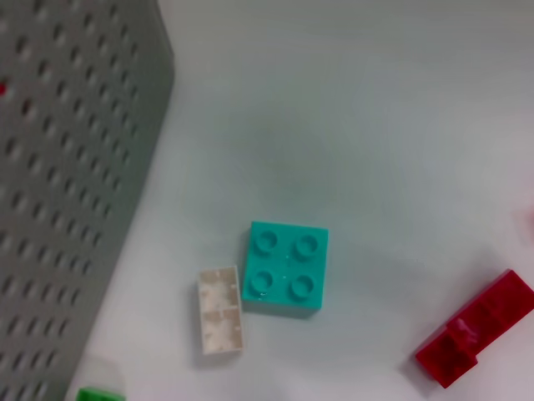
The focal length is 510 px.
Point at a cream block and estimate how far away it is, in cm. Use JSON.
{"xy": [221, 311], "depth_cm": 19.5}
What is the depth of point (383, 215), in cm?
21.0
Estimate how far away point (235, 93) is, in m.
0.227
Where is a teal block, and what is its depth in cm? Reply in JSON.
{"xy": [285, 266], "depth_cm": 19.8}
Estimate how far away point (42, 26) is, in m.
0.118
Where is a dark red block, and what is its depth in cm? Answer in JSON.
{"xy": [480, 326], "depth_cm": 18.8}
